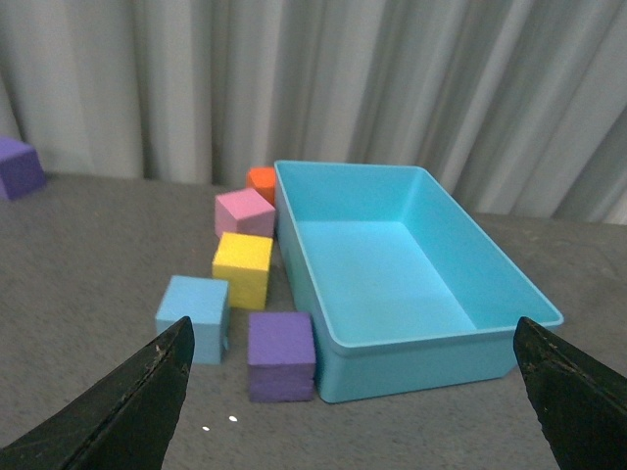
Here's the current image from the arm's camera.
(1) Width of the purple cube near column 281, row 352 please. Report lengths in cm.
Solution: about 5.7 cm
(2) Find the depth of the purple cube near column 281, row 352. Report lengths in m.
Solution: about 0.337 m
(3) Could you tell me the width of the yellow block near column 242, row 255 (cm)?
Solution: about 5.9 cm
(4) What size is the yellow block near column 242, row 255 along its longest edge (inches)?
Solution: about 3.3 in
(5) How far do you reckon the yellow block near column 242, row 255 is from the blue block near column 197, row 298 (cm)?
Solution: about 7.5 cm
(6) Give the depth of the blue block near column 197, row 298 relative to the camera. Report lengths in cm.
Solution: about 37.3 cm
